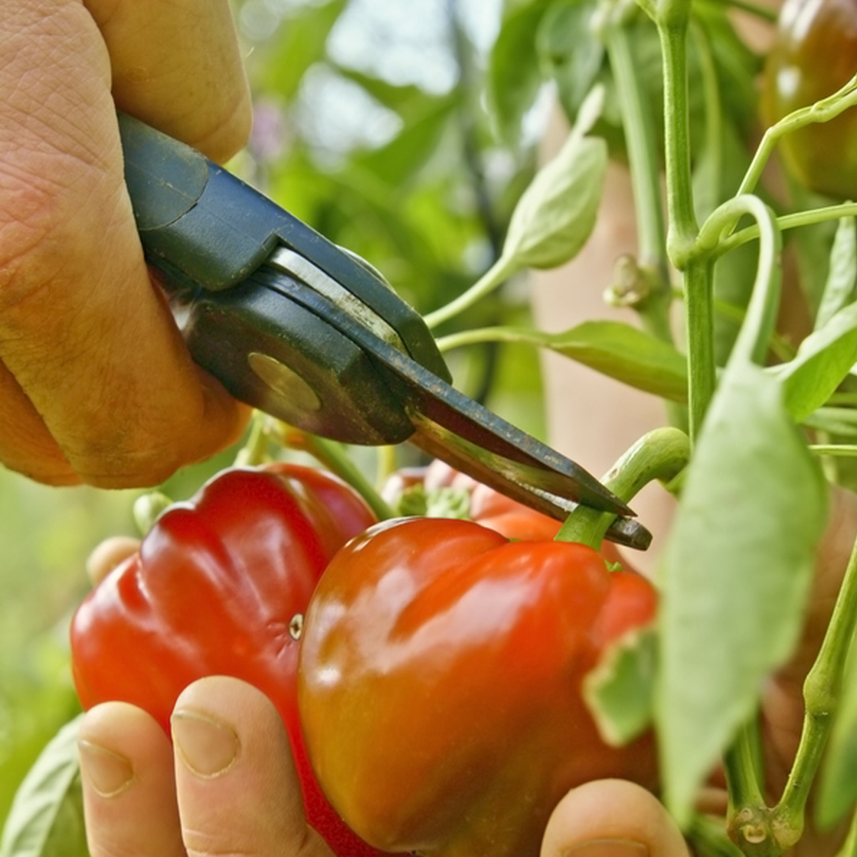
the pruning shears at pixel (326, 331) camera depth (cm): 38.4
